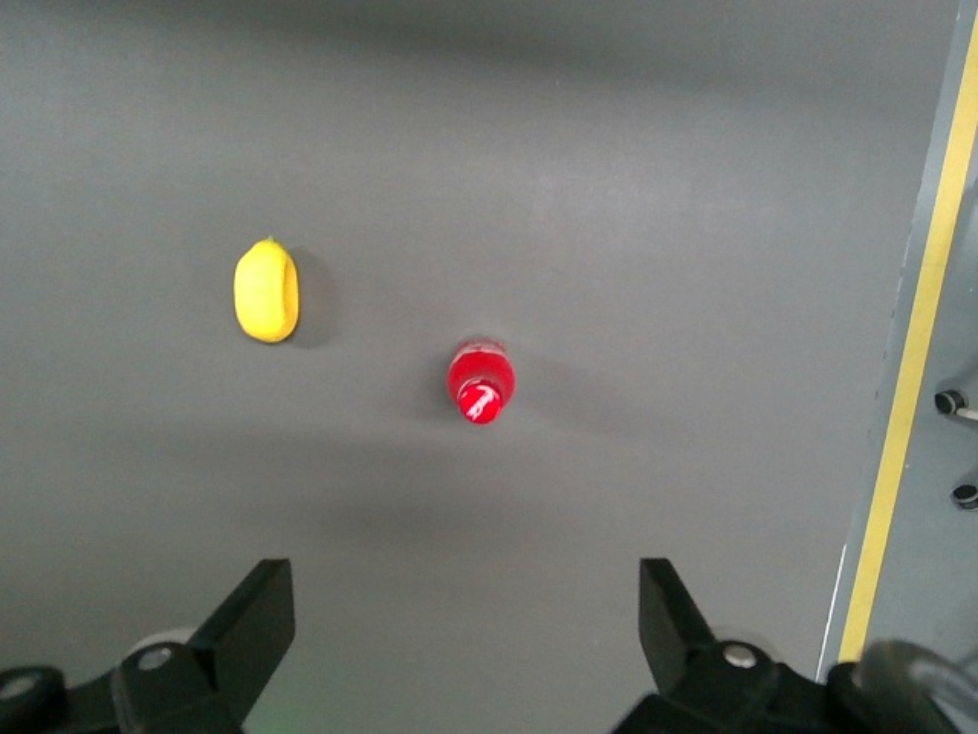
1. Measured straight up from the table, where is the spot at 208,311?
It's 0.0 cm up.
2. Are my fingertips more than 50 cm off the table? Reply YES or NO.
NO
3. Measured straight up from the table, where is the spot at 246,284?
Its height is 4.8 cm.
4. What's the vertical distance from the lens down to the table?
It's 54.8 cm up.
